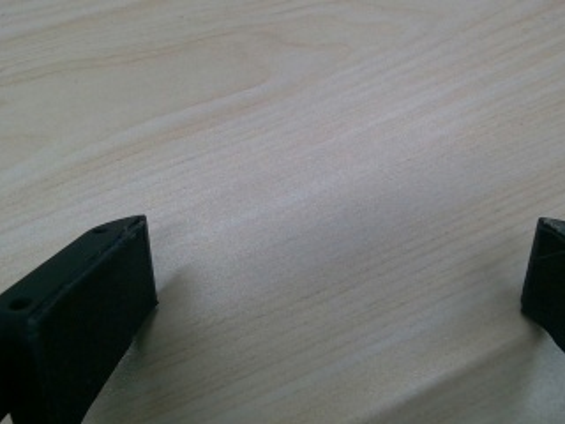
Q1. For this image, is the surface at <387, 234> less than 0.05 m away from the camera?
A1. Nope

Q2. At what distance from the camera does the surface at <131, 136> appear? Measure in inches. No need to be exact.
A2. Roughly 5 in.

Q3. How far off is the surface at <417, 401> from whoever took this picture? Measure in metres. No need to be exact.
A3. Roughly 0.09 m.

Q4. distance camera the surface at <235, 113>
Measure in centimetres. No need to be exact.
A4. Roughly 13 cm.

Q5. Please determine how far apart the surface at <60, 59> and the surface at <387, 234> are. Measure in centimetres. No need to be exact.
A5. My estimate is 13 cm.

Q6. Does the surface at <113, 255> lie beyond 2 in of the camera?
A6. Yep

